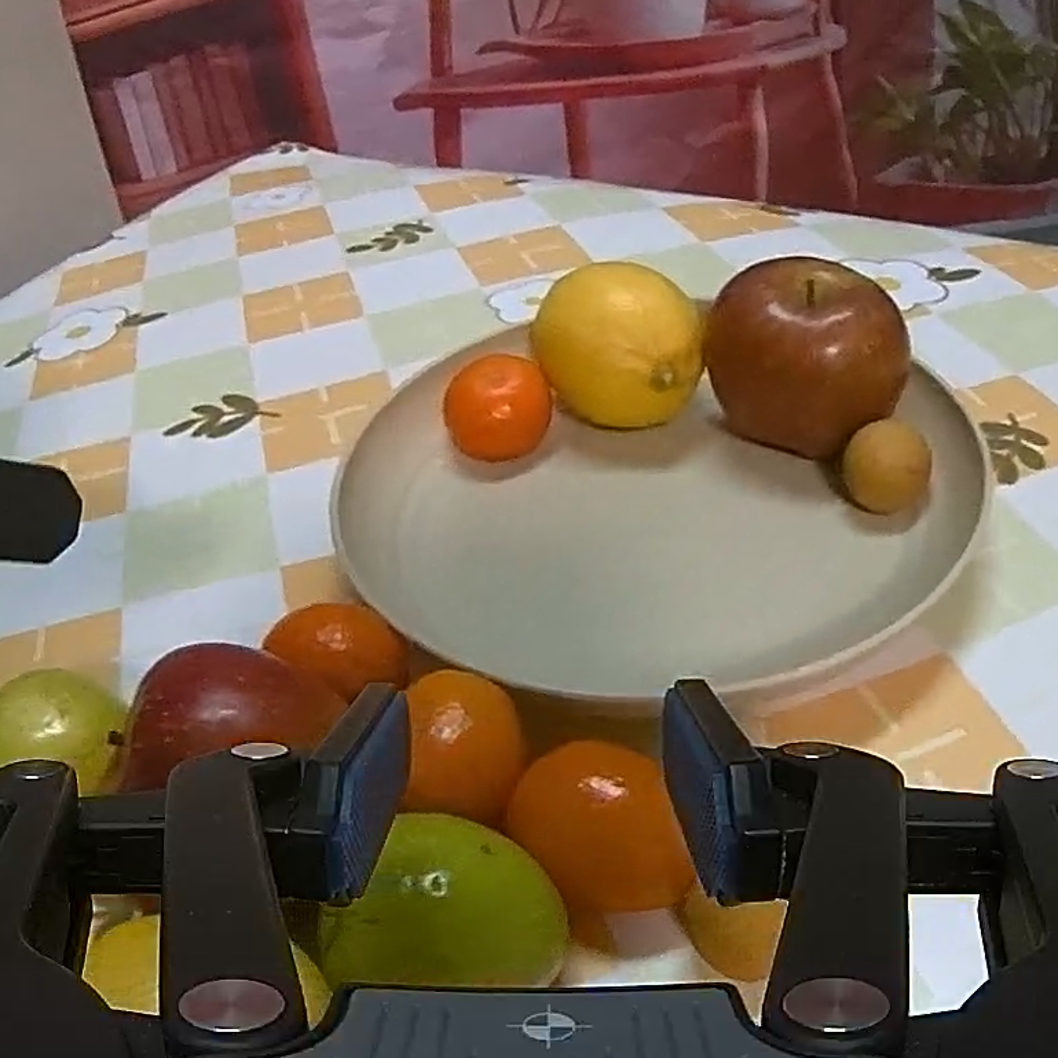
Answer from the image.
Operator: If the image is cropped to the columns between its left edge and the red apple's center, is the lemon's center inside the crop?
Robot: yes
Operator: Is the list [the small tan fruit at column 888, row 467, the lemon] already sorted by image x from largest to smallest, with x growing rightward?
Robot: yes
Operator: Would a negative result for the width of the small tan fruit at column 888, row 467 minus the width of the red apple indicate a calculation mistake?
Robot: no
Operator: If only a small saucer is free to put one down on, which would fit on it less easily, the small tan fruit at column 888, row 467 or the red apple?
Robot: the red apple
